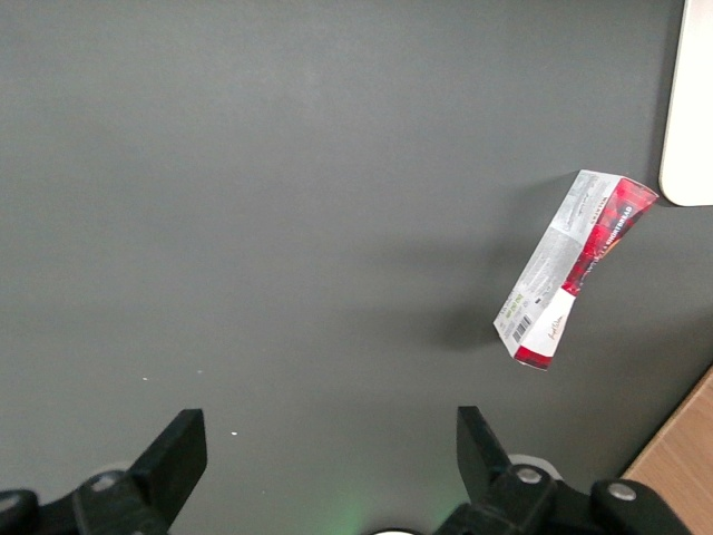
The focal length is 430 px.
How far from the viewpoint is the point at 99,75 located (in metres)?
0.49

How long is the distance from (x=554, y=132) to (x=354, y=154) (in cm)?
22.7

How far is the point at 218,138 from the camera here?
1.668 feet

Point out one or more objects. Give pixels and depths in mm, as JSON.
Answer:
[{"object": "box", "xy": [575, 269], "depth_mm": 428}]

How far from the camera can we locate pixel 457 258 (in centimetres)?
53.5

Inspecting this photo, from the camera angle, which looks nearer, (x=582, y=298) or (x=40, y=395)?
(x=582, y=298)

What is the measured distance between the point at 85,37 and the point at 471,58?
0.43 metres

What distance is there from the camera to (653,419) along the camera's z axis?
58.6 centimetres

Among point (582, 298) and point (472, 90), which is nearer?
point (472, 90)

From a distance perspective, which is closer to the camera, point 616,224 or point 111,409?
point 616,224

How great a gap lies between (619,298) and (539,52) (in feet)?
1.01

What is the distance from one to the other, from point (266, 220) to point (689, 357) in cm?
56.9

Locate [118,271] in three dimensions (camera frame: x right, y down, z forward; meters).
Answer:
(-0.317, -0.003, 0.565)

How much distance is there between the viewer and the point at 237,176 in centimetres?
52.0

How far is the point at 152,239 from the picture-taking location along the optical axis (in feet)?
1.80

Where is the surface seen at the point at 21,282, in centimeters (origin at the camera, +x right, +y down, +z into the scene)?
(-45.4, 1.2, 57.7)

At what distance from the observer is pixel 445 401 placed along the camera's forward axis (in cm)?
59.4

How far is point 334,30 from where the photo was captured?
0.47m
